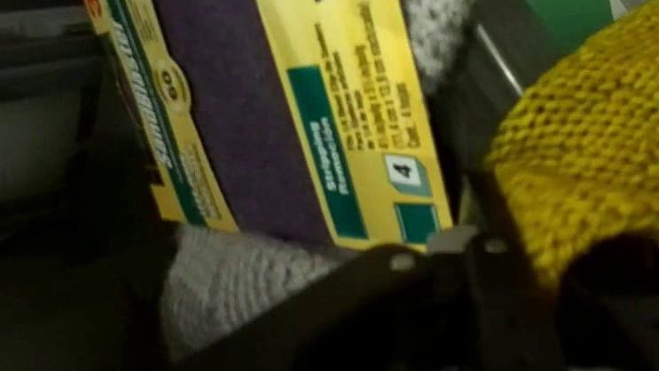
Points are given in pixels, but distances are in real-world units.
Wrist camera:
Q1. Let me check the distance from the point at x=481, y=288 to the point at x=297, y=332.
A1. 30 millimeters.

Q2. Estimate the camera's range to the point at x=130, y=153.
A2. 344 millimeters.

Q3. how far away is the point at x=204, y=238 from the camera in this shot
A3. 283 millimeters.

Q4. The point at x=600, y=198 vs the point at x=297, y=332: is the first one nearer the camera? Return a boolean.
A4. False

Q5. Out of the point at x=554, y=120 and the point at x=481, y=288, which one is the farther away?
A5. The point at x=554, y=120.

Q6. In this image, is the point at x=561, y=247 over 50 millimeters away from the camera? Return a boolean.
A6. True

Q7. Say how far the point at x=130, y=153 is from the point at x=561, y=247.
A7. 267 millimeters.

